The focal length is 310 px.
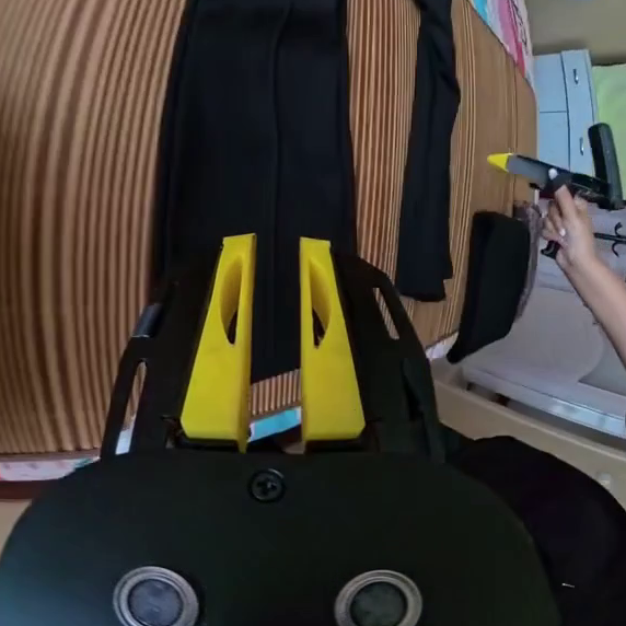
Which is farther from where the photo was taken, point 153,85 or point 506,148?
point 506,148

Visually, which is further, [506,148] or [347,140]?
[506,148]

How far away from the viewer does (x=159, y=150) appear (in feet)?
0.721

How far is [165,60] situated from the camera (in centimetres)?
19.0

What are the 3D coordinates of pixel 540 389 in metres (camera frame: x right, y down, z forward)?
(2.189, 0.838, 2.554)

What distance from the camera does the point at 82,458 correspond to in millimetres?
254

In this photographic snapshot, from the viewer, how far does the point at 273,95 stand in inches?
10.35

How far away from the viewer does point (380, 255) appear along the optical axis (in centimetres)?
44.0

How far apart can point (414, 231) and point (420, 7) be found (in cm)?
42.8

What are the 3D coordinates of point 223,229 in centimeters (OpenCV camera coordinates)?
(-8.5, -7.8, 27.7)

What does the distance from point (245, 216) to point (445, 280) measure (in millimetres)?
466

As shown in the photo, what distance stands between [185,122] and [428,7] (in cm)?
53.0

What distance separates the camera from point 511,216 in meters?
0.826

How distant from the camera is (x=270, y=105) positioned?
26.5 centimetres

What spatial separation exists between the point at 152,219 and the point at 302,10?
0.972ft

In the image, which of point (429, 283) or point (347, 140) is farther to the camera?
point (429, 283)

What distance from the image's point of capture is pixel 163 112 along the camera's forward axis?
0.209m

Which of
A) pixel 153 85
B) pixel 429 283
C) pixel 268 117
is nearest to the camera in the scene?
pixel 153 85

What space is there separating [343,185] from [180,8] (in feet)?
0.889

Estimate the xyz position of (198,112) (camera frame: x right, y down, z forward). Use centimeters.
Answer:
(-10.2, -17.6, 22.2)

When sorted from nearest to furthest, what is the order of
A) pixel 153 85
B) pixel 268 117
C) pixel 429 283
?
pixel 153 85 → pixel 268 117 → pixel 429 283

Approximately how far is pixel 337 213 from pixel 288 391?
0.780 feet

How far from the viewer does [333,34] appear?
0.899 ft
